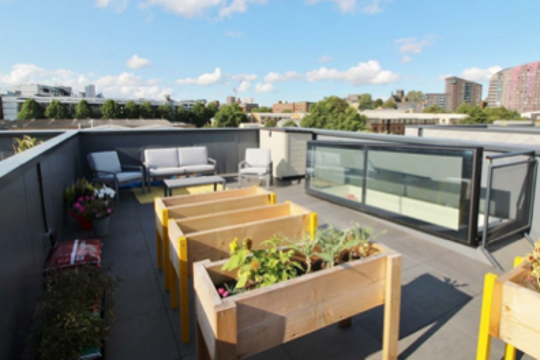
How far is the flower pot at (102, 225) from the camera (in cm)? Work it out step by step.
Edges: (101, 218), (101, 237)
Physical size ~ 24.0 cm
Size in the image = 237 - 218 = 19 px
Focal length ~ 310 px
Distance from the camera = focal length * physical size / size in the image = 310 * 24.0 / 19 = 391.6 cm
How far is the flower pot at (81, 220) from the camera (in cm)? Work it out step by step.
Edges: (69, 209), (89, 231)
Physical size ~ 36.7 cm
Size in the image = sqrt((89 - 69)**2 + (231 - 209)**2) = 30 px
Distance from the camera = focal length * physical size / size in the image = 310 * 36.7 / 30 = 379.2 cm
